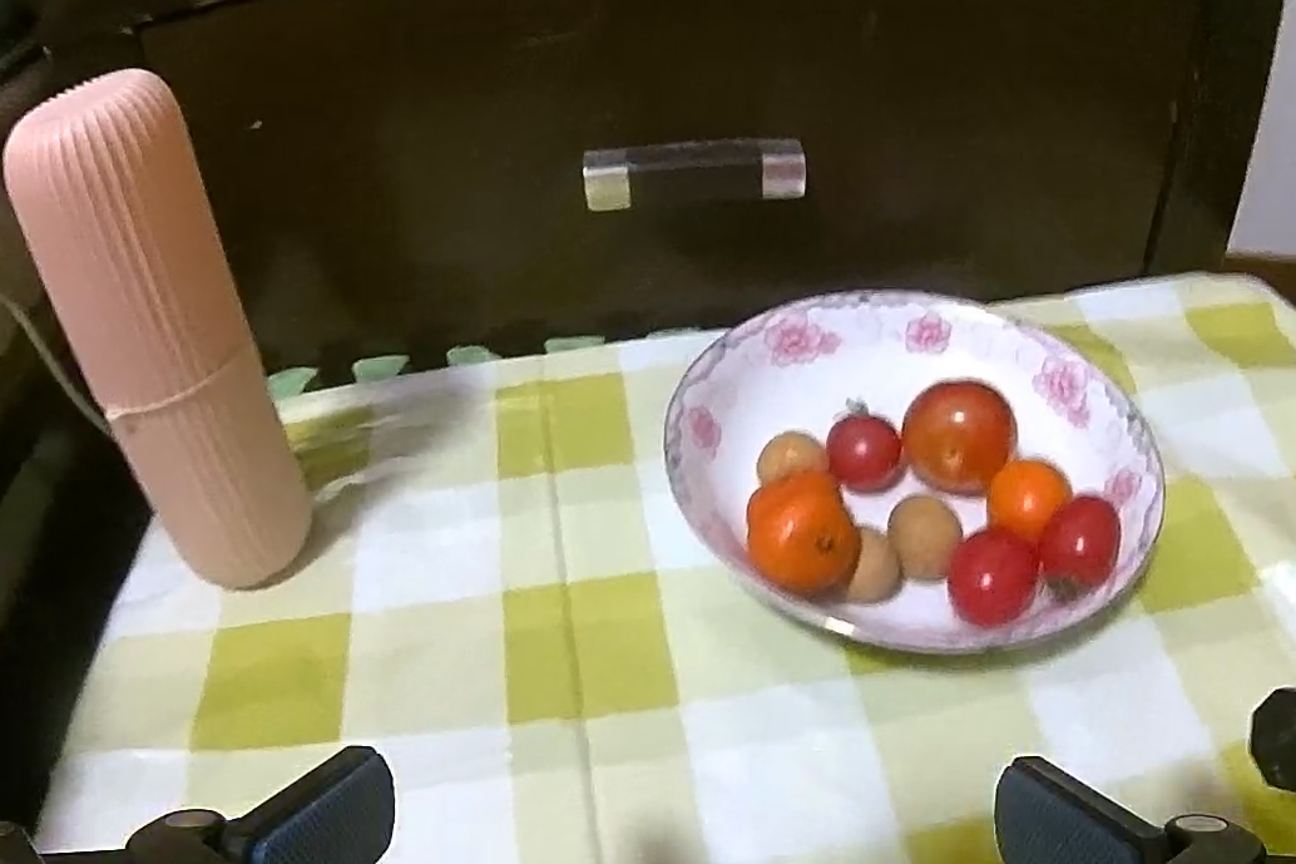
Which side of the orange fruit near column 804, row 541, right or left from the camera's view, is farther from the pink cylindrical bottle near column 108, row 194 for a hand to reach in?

Right

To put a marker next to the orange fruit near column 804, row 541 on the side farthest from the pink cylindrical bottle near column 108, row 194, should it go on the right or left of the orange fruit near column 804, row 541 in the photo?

Right

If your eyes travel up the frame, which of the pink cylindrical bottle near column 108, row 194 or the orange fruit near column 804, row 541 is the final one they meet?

The pink cylindrical bottle

